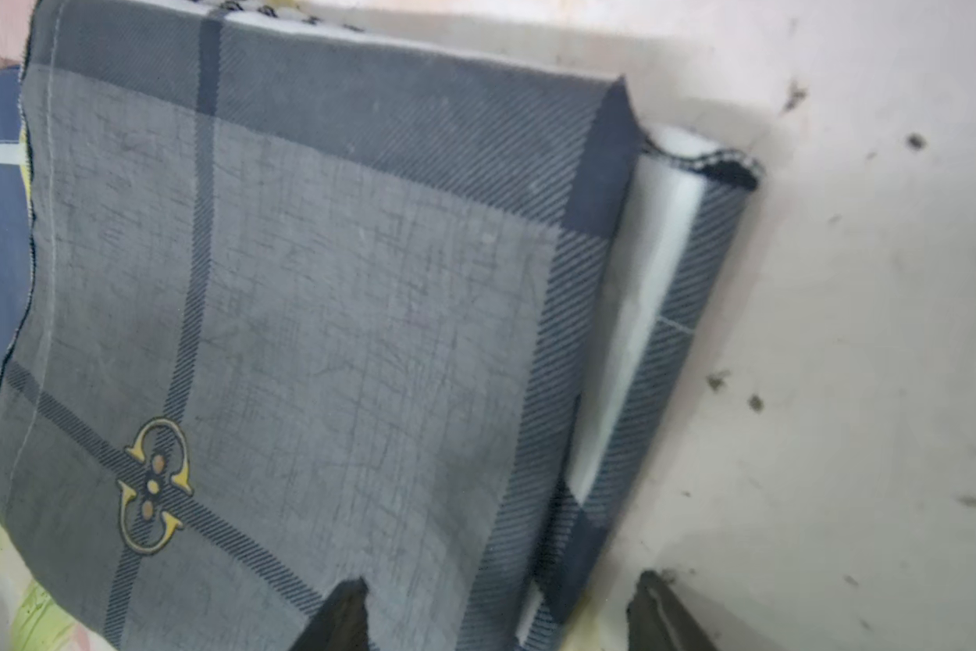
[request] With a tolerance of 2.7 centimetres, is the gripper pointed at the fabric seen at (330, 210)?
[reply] no
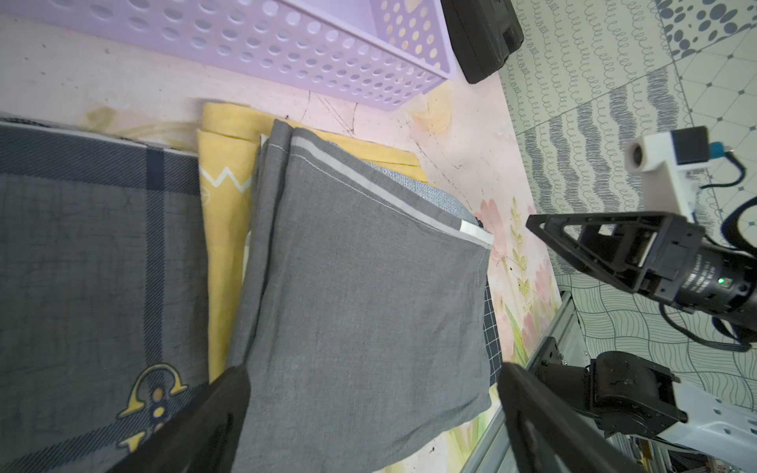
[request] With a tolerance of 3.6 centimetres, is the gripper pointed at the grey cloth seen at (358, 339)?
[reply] no
